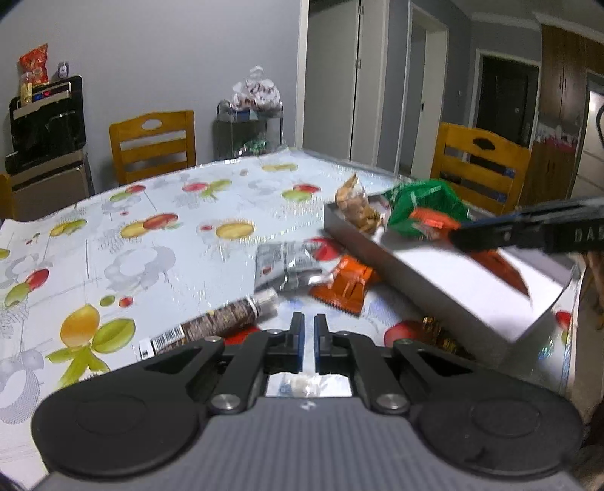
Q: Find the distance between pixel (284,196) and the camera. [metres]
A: 0.510 m
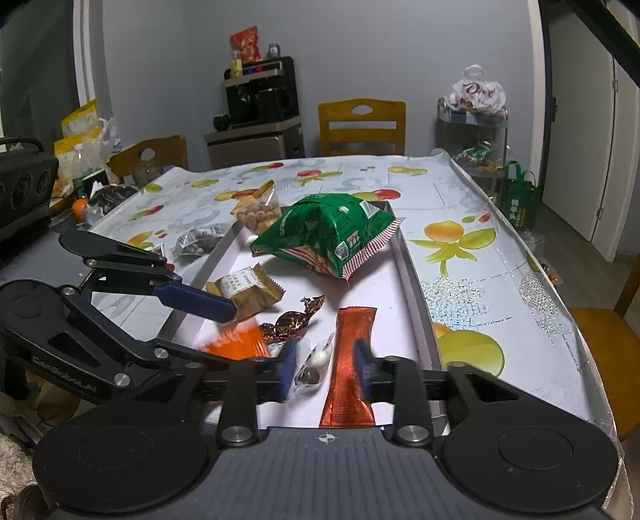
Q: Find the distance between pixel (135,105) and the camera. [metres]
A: 1.100 m
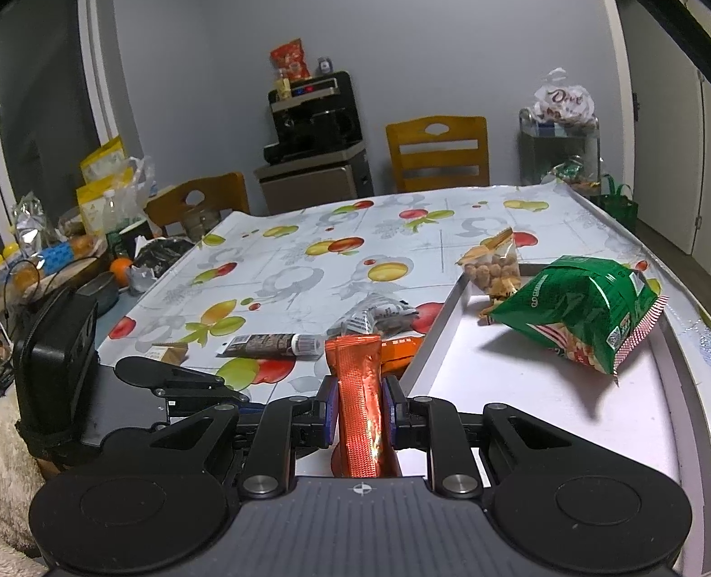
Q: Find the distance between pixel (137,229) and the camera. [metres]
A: 0.695 m
